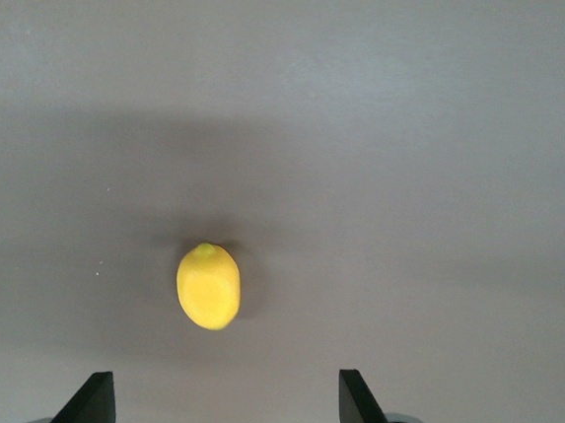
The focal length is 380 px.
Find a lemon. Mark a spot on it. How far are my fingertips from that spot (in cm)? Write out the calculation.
Where the fingertips would meet: at (226, 377), depth ≈ 16.4 cm
Lemon: at (208, 278), depth ≈ 35.3 cm
Forward = object depth − fingertip depth = 35.3 − 16.4 = 18.9 cm
Right of the fingertips ≈ -2.9 cm
Down from the fingertips ≈ -2.2 cm
Distance = √(forward² + right² + down²) = √(18.9² + (-2.9)² + (-2.2)²) = 19.2 cm
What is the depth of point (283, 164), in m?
0.367
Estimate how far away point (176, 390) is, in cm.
46.5
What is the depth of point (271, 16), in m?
0.326
